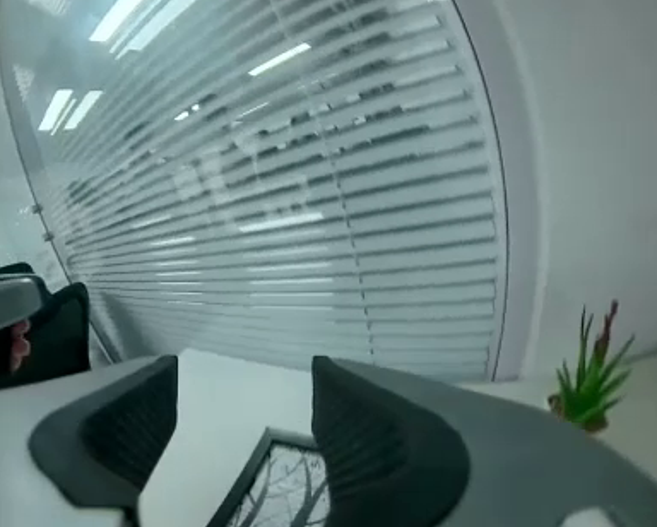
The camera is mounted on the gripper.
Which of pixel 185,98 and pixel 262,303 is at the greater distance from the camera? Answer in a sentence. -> Between pixel 262,303 and pixel 185,98, the one that lies farther from the camera is pixel 262,303.
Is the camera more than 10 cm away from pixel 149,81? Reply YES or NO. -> YES
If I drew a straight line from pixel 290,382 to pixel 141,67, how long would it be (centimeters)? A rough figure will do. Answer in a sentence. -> The actual distance between pixel 290,382 and pixel 141,67 is close to 53 cm.
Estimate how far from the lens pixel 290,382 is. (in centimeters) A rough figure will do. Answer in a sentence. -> In camera coordinates, pixel 290,382 has a depth of 37 cm.
